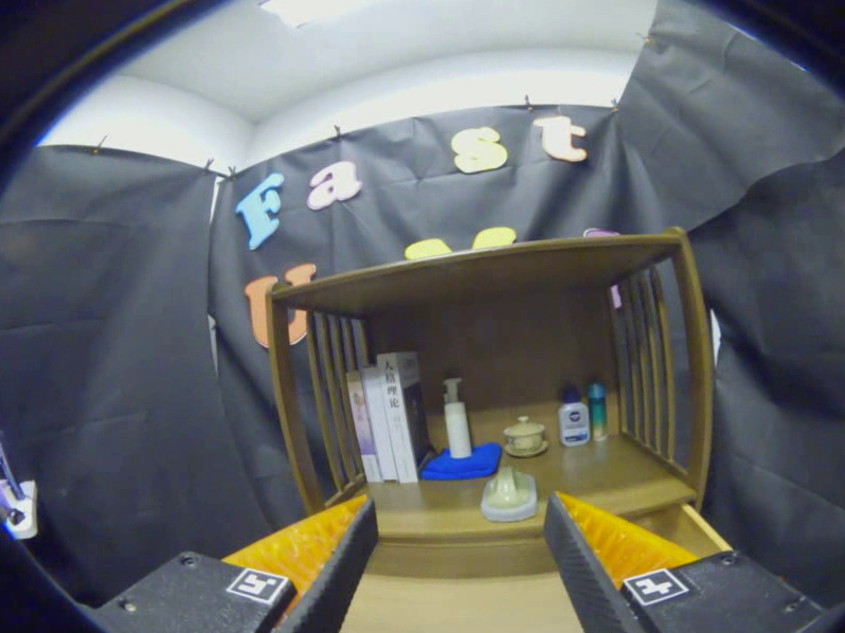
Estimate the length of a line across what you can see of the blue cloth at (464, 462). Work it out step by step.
Physical size ≈ 14.4 cm
Edges: (423, 468), (500, 458)
Size in pixels = √((500 - 423)² + (468 - 458)²) = 78 px
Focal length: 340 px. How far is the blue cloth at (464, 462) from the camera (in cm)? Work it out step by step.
Depth = focal length · physical size / size in pixels = 340 · 14.4 / 78 = 62.8 cm
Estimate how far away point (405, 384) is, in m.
0.607
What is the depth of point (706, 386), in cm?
33.2
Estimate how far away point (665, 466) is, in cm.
45.1
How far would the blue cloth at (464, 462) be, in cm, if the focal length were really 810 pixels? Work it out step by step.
Depth = focal length · physical size / size in pixels = 810 · 14.4 / 78 = 149.5 cm
